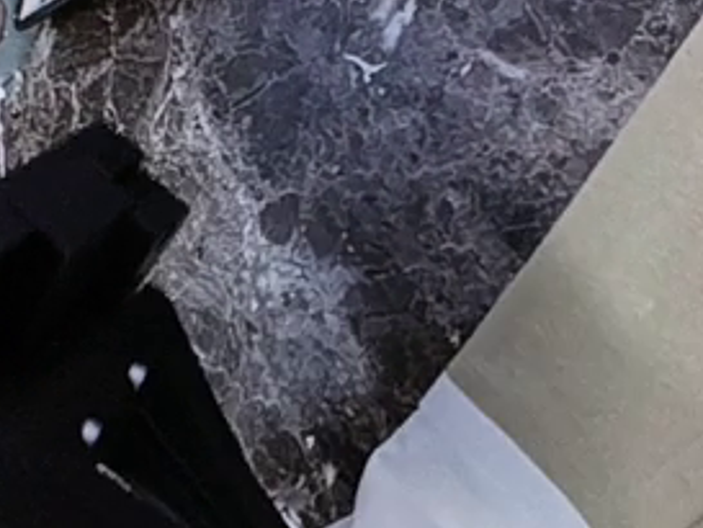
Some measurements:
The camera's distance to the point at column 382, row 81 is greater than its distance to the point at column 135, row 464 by 1.8 inches.
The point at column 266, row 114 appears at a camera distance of 10.9 inches.
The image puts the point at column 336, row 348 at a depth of 9.2 inches.
